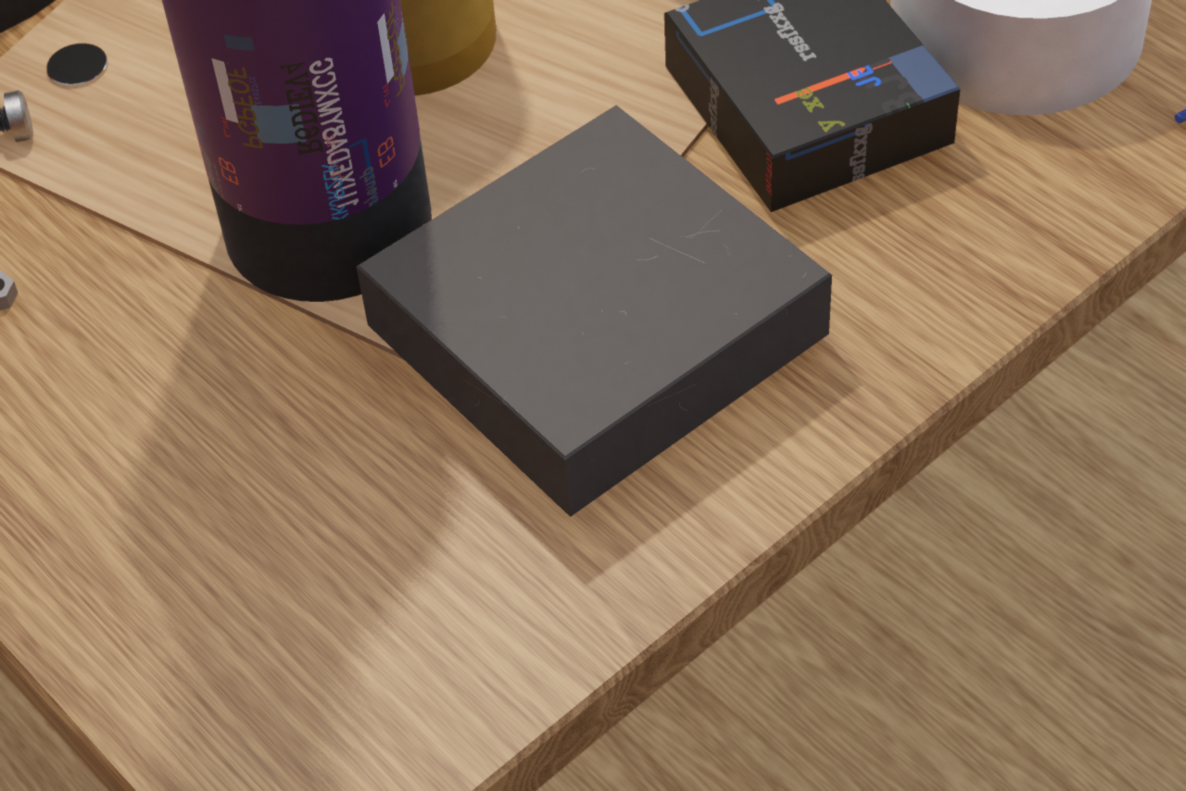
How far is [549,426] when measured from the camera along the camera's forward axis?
71.0cm

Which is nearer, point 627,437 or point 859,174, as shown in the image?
point 627,437

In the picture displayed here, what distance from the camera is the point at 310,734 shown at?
2.243ft

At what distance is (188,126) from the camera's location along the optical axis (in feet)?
2.792

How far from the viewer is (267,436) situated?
75.8cm

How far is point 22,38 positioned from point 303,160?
21.0 cm

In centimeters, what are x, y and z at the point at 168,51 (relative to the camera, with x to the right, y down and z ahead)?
(-16.7, -13.5, 87.8)

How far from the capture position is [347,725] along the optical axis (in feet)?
2.248

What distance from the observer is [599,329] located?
2.410 ft

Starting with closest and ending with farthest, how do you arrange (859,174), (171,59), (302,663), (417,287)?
1. (302,663)
2. (417,287)
3. (859,174)
4. (171,59)

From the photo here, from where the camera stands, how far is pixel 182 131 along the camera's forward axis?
85.0 cm

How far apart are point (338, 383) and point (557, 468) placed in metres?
0.101

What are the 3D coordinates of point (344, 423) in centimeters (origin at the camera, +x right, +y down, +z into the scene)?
(-8.5, 1.0, 76.0)

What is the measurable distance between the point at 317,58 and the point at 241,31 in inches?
1.03

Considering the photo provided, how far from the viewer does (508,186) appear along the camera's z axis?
0.778m

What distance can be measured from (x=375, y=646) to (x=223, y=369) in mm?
131

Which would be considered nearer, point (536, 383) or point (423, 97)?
point (536, 383)

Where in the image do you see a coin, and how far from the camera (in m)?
[77,65], 0.873 m
